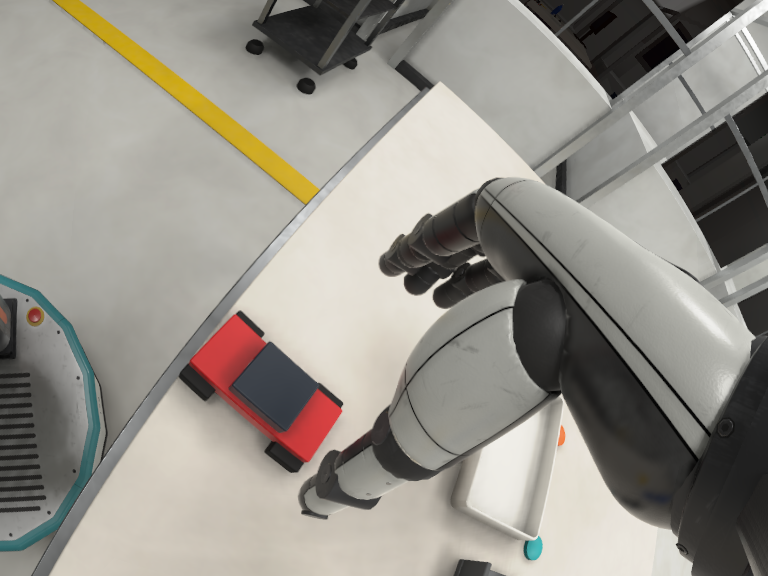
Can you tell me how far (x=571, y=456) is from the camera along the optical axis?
54.6cm

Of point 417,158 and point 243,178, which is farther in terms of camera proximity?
point 243,178

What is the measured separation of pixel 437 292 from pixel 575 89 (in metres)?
2.597

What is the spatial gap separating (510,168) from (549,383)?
0.814 m

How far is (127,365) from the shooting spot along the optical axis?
38.04 inches

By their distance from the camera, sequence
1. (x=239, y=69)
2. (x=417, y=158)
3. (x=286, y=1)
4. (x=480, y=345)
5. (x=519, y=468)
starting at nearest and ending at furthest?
1. (x=480, y=345)
2. (x=519, y=468)
3. (x=417, y=158)
4. (x=239, y=69)
5. (x=286, y=1)

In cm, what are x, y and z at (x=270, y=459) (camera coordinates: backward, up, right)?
(-31.8, -15.0, -9.9)

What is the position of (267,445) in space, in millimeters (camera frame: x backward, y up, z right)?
(-323, -138, -102)

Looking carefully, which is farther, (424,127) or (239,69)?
(239,69)

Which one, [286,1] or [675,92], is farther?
[675,92]

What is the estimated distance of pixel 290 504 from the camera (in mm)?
309

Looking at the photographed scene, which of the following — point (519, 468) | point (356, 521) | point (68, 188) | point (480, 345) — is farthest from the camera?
point (68, 188)

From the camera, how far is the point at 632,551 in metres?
0.549

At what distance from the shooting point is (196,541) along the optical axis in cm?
25.1

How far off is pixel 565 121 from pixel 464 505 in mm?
2672

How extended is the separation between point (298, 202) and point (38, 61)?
4.599 feet

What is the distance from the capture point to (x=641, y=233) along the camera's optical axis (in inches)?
104.67

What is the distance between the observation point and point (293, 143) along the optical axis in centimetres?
168.3

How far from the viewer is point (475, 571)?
1.111 feet

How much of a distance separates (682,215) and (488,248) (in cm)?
320.0

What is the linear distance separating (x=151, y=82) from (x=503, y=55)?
2.078m

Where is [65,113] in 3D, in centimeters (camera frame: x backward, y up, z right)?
(-109.1, 67.2, -122.7)

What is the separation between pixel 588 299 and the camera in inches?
3.41
